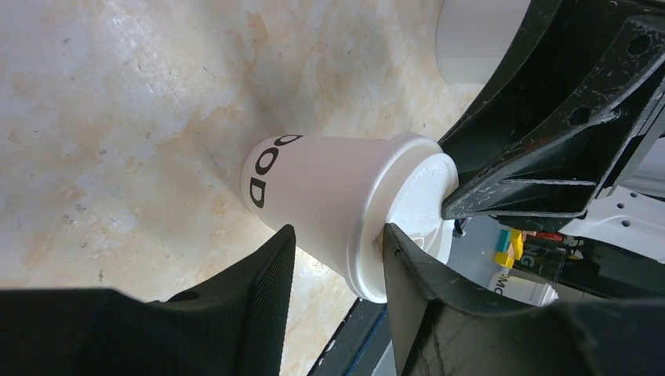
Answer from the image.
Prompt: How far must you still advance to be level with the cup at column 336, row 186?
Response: 2.0 cm in the pointing direction.

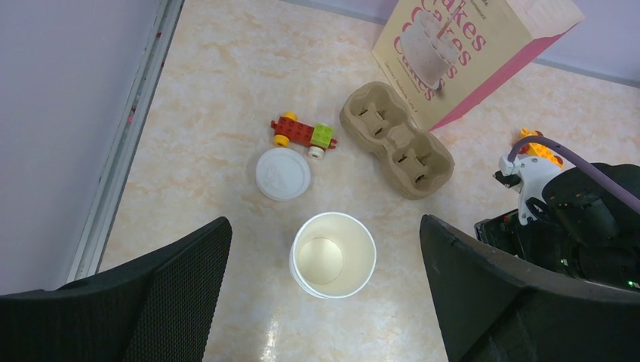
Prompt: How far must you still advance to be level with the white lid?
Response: 28.4 cm in the pointing direction.

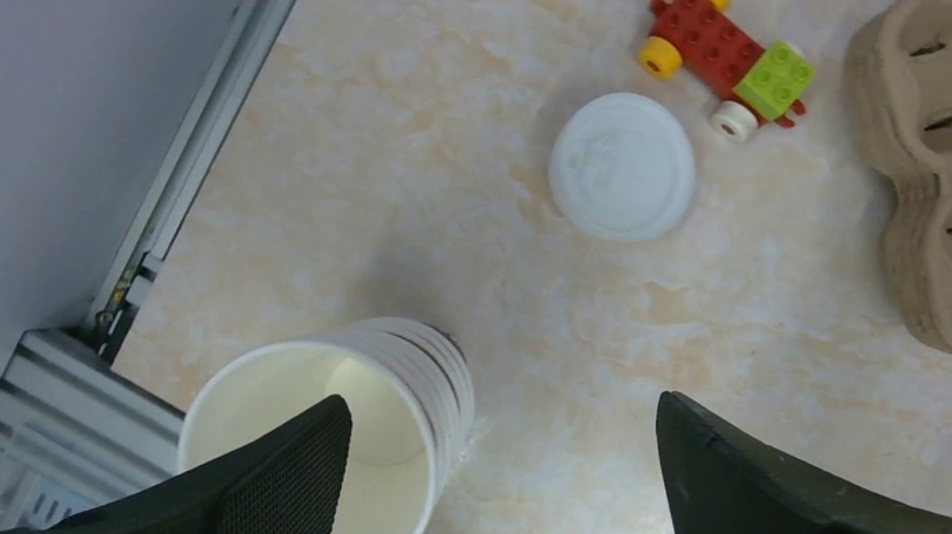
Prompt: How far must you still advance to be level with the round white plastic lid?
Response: 24.5 cm in the pointing direction.

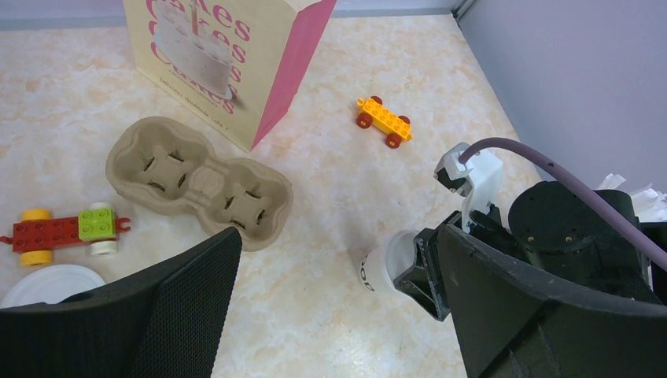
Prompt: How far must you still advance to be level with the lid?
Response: 8.1 cm in the pointing direction.

